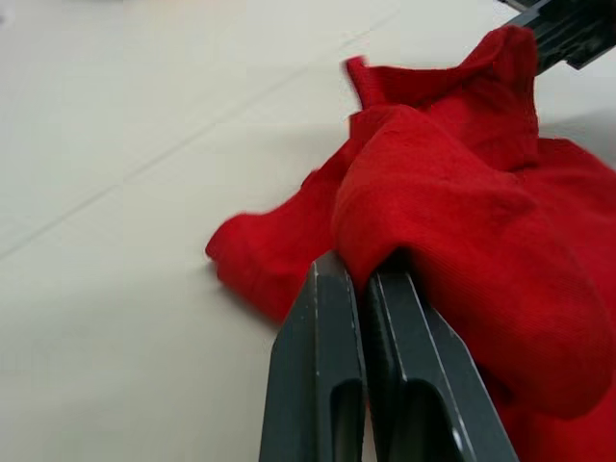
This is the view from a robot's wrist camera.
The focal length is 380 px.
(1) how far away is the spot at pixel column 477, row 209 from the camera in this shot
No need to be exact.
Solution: Depth: 9 cm.
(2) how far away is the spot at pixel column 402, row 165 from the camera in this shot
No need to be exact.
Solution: Depth: 10 cm.
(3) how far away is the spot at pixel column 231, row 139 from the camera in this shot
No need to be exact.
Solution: Depth: 24 cm.
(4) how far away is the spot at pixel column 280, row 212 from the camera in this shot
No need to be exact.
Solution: Depth: 18 cm.
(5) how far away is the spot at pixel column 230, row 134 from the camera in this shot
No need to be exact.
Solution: Depth: 25 cm.
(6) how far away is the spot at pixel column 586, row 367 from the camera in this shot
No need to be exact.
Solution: Depth: 7 cm.
